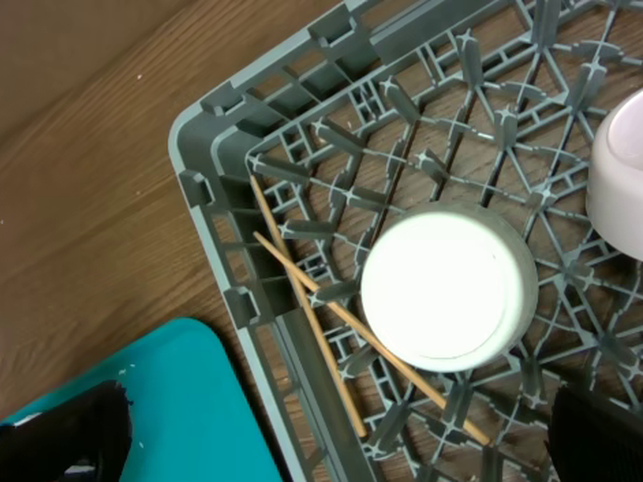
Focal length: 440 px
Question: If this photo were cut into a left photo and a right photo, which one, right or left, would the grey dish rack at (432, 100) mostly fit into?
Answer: right

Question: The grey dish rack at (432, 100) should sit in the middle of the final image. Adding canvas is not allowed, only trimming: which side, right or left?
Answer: left

